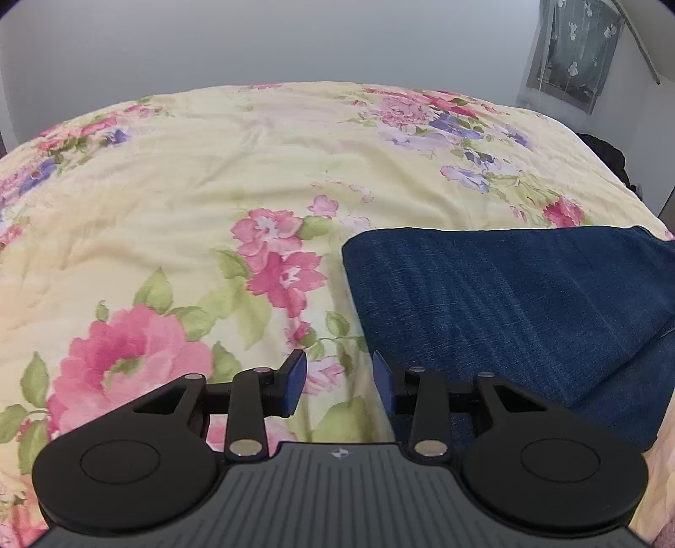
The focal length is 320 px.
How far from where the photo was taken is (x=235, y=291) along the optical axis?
0.24 m

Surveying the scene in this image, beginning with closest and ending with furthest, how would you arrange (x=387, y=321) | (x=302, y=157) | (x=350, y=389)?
1. (x=350, y=389)
2. (x=387, y=321)
3. (x=302, y=157)

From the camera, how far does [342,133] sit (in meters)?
0.45

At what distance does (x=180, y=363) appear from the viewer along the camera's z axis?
7.74 inches

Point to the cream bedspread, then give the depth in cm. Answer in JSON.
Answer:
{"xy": [211, 202], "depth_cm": 30.6}

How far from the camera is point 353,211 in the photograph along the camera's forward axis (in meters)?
0.32

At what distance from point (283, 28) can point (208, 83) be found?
528mm

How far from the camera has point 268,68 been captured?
1.41m

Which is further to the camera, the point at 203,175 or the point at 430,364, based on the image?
the point at 203,175

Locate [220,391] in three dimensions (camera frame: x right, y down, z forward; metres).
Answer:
(-0.038, 0.034, 0.090)

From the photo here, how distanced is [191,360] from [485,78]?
215.7 centimetres

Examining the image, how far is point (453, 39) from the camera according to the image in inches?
52.77

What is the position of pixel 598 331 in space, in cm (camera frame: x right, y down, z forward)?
(26.5, 5.0, 23.9)

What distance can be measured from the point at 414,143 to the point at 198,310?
39.5 centimetres

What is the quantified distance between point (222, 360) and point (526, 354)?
9.26 inches

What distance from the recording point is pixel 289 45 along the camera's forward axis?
52.28 inches

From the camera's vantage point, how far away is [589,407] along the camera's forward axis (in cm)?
18.3

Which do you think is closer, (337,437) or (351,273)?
(337,437)

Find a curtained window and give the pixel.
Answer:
[578, 47]
